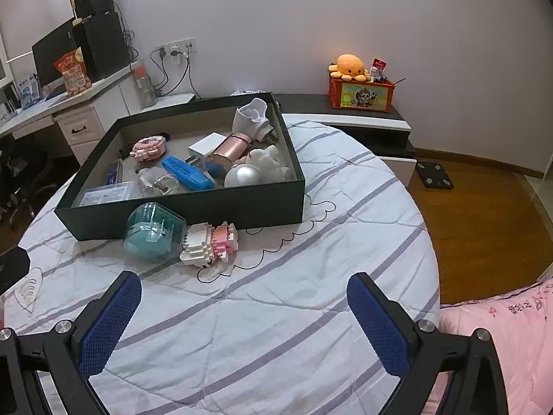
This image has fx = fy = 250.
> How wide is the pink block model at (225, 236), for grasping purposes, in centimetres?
Roughly 2.3 centimetres.
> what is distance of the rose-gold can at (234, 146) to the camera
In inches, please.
Around 11.1 inches.
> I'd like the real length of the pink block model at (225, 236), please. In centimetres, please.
It's about 3.7 centimetres long.
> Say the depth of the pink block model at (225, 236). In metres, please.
0.218 metres, roughly.
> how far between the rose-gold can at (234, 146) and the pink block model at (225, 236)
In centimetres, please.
I get 11.6 centimetres.
